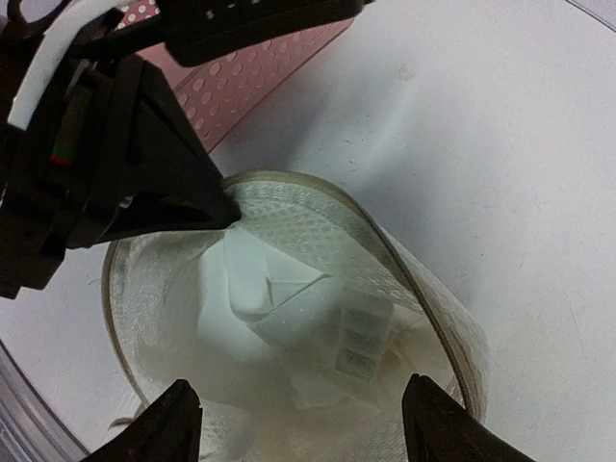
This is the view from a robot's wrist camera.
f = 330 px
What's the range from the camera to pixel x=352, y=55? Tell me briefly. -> About 10.4 inches.
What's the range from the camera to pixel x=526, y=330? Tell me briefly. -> About 7.4 inches.
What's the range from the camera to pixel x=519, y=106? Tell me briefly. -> About 9.1 inches.
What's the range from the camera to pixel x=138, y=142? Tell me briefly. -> About 3.2 inches.
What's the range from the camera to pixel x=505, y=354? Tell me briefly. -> About 7.4 inches.
